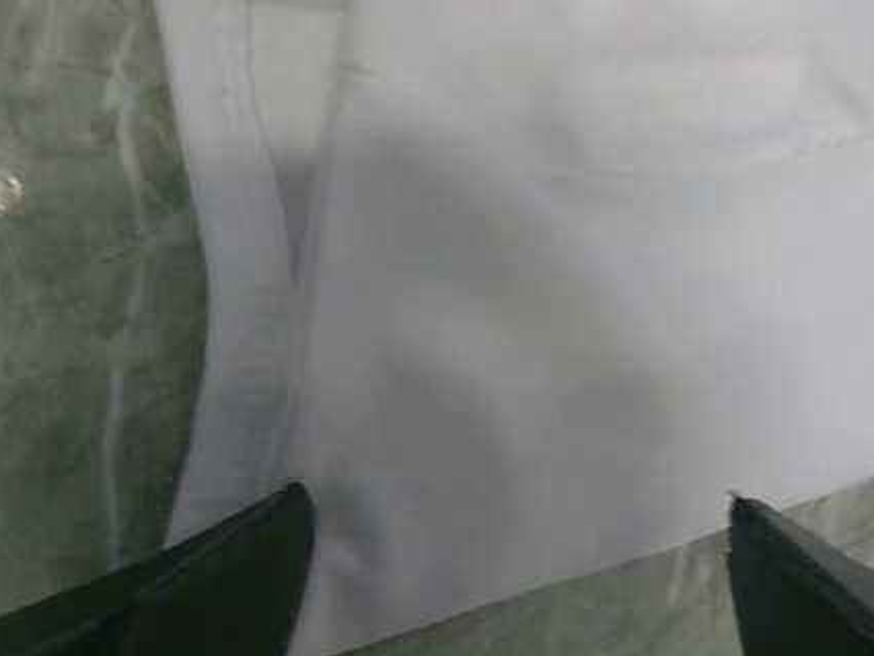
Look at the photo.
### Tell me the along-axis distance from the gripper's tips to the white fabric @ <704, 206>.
3.1 in

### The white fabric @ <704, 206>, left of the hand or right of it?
Right

